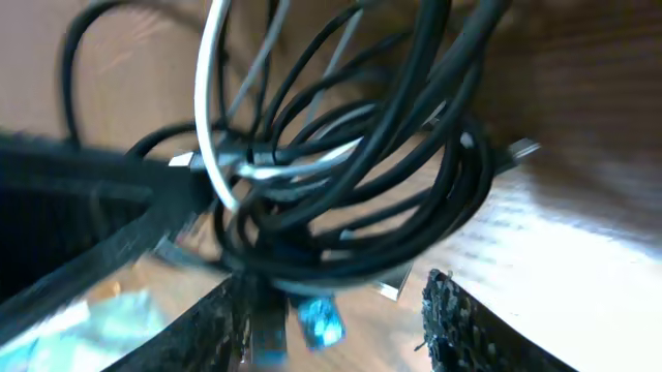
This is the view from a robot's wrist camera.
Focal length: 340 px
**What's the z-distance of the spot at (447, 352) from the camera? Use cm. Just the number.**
7.6

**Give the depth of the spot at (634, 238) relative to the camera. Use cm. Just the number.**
9.8

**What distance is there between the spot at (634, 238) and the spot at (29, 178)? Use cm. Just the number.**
17.4

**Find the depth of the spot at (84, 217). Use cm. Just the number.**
9.6

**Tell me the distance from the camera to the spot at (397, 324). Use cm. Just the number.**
17.7

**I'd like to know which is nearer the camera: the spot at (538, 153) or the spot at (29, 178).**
spot at (29, 178)

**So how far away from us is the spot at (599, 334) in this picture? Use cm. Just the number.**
11.0

